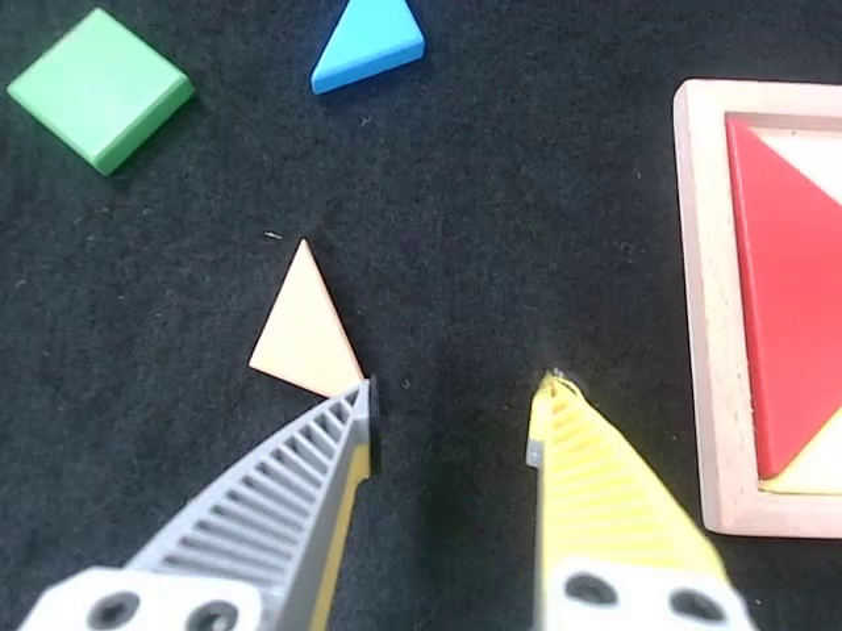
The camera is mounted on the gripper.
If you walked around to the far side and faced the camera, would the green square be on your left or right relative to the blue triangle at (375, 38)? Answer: right
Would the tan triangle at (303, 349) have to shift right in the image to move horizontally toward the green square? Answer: no
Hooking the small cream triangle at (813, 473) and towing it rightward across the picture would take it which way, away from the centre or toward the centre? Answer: away from the centre
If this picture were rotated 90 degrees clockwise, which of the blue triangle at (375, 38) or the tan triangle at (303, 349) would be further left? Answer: the tan triangle
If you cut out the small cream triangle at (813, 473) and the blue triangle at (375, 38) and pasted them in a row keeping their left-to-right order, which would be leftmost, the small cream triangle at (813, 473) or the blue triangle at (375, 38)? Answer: the blue triangle
